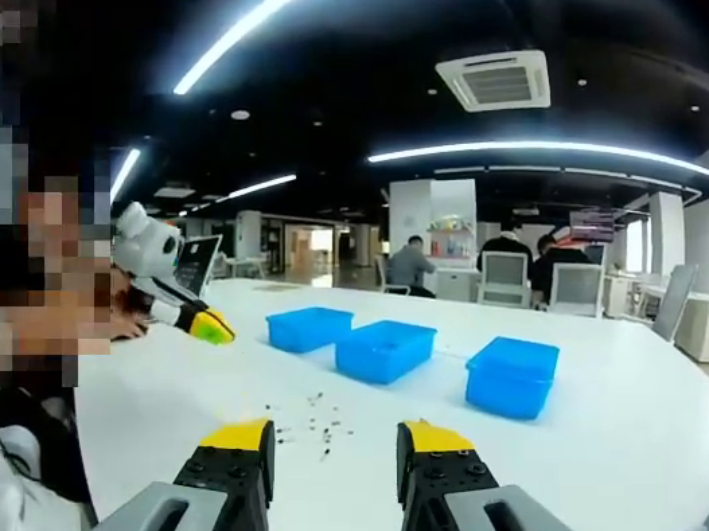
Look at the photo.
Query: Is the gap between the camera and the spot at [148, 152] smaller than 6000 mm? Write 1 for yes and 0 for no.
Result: 1
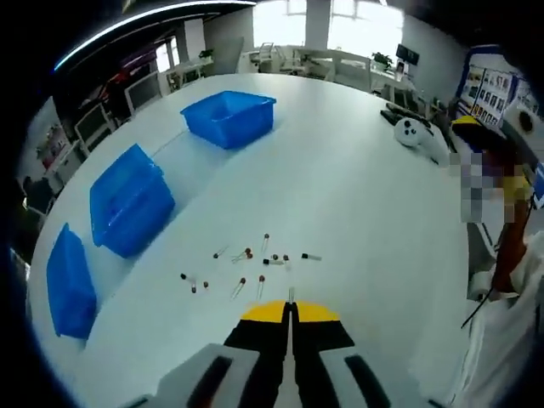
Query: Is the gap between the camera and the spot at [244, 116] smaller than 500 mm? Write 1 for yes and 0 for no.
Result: 1
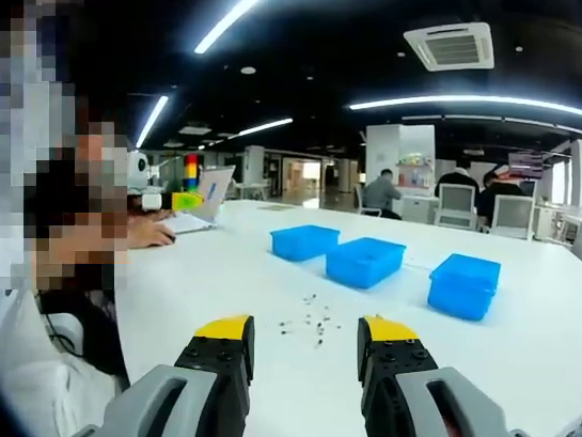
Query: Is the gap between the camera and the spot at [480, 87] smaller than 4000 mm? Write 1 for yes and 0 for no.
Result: 1
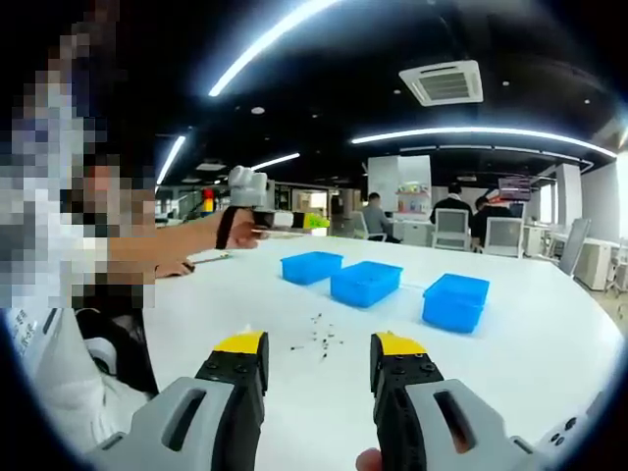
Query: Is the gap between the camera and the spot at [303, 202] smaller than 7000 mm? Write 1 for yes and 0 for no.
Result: 1
